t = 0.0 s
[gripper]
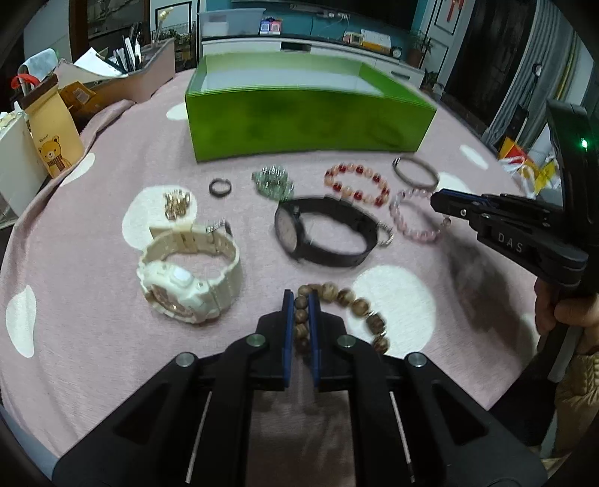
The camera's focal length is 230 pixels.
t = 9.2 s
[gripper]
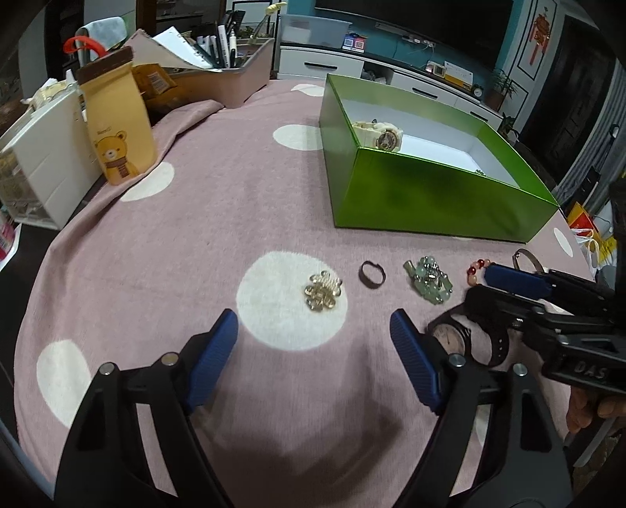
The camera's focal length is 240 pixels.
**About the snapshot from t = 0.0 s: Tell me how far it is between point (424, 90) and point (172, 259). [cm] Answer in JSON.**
{"value_cm": 280.3}

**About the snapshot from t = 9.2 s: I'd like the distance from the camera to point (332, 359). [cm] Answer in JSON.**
{"value_cm": 13.0}

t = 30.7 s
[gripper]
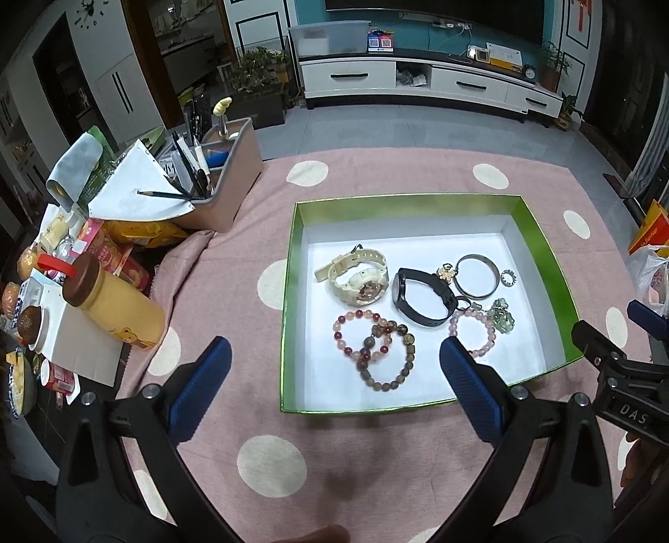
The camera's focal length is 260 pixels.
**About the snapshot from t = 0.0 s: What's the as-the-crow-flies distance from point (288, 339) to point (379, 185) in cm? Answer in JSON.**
{"value_cm": 18.5}

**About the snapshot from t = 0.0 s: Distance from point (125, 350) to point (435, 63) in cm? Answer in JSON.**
{"value_cm": 306.9}

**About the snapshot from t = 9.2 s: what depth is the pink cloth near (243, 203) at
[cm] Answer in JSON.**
{"value_cm": 19.2}

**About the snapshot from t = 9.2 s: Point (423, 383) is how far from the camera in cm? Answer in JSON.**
{"value_cm": 7.1}

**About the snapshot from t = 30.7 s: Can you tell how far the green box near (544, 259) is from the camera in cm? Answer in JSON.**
{"value_cm": 21.6}

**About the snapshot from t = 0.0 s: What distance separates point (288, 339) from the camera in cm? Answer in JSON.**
{"value_cm": 7.8}

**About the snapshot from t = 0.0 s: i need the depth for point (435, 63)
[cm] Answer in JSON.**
{"value_cm": 169.3}

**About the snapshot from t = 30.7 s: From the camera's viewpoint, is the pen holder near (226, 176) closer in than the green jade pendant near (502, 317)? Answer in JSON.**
{"value": false}

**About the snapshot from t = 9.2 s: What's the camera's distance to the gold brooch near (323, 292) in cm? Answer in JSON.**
{"value_cm": 15.0}

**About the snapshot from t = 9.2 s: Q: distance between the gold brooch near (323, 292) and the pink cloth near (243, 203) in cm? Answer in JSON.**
{"value_cm": 10.1}

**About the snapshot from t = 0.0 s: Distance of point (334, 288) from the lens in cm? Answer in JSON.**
{"value_cm": 14.3}

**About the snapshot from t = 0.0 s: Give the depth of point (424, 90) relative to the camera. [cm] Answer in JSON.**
{"value_cm": 187.8}

